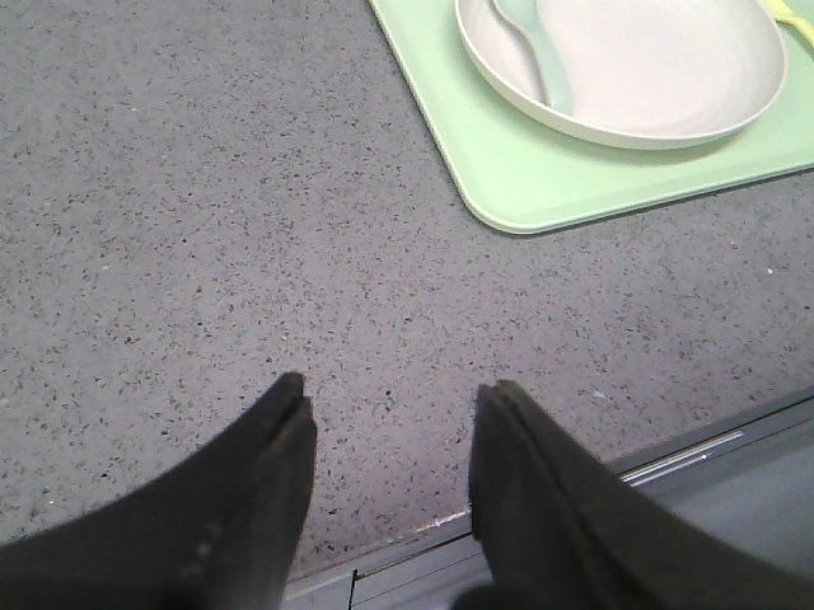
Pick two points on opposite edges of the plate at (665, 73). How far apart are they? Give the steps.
Physical size ≈ 19.8 cm
Edges: (482, 74), (785, 74)
Size in pixels = 785 − 482 = 303 px
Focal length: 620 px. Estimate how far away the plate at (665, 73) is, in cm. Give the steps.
Depth = focal length × physical size ÷ size in pixels = 620 × 19.8 ÷ 303 = 40.5 cm
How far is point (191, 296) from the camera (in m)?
0.319
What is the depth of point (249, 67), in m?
0.412
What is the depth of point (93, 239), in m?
0.332
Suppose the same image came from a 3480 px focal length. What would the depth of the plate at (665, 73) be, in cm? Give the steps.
Depth = focal length × physical size ÷ size in pixels = 3480 × 19.8 ÷ 303 = 227.4 cm
